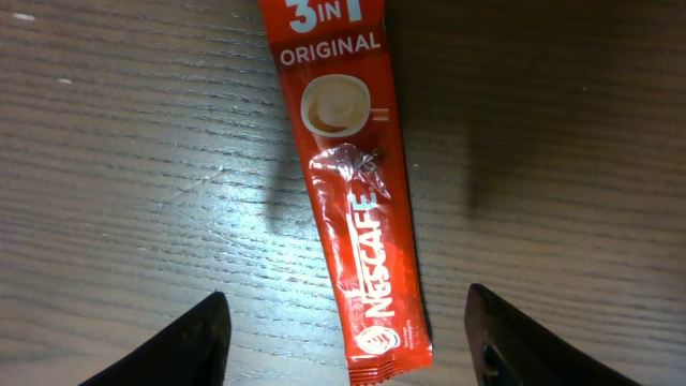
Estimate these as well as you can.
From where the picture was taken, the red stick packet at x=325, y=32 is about 8.6 centimeters away.
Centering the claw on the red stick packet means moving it 0.4 centimeters to the left and 7.1 centimeters up.
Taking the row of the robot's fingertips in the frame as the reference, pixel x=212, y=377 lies below it.
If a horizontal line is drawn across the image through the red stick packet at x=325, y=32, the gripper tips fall below it.
